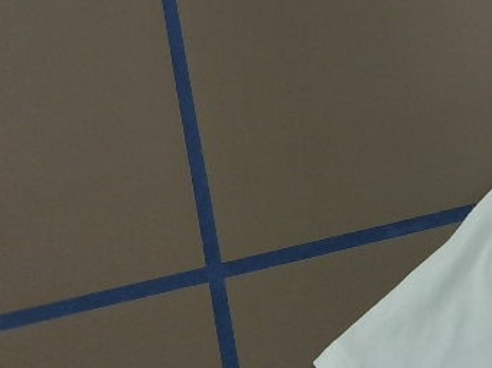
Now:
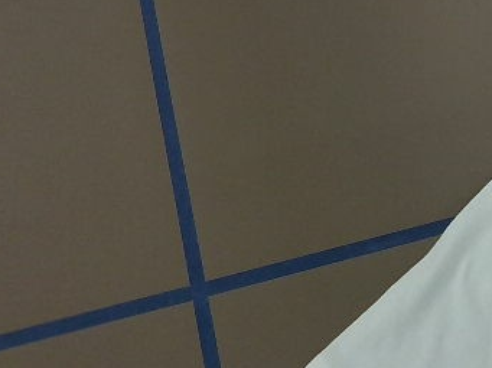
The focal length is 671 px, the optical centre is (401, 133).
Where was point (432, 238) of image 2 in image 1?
[453, 224]
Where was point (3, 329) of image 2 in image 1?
[15, 307]
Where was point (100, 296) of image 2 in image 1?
[114, 275]
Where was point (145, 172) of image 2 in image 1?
[161, 150]
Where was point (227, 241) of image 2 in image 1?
[244, 222]
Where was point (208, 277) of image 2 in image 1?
[224, 259]
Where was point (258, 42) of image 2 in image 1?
[279, 20]
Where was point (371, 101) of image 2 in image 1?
[393, 83]
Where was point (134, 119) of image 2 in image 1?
[151, 95]
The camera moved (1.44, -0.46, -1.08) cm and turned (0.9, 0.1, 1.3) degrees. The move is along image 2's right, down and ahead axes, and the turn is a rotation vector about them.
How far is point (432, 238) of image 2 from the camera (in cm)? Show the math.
Same point in image 1: (453, 224)
Lens distortion: small
Corrected for the turn = (453, 224) rotated by (-0.9, -0.1, -1.3) degrees = (454, 234)
Disparity in x = 454 - 432 = 22 px
Pixels from centre = 454 - 401 = 53 px
Depth = (focal length × move right - pixels from centre × move ahead) / disparity = (671 × 1.44 - 53 × (-1.08)) / 22 = (966.24 - (-57.24)) / 22 = 1023.48 / 22 = 46.5 cm
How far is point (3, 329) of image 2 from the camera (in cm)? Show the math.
Same point in image 1: (15, 307)
Lens distortion: small
Corrected for the turn = (15, 307) rotated by (-0.9, -0.1, -1.3) degrees = (16, 327)
Disparity in x = 16 - 3 = 13 px
Pixels from centre = 16 - 401 = -385 px
Depth = (focal length × move right - pixels from centre × move ahead) / disparity = (671 × 1.44 - (-385) × (-1.08)) / 13 = (966.24 - 415.8) / 13 = 550.44 / 13 = 42.3 cm
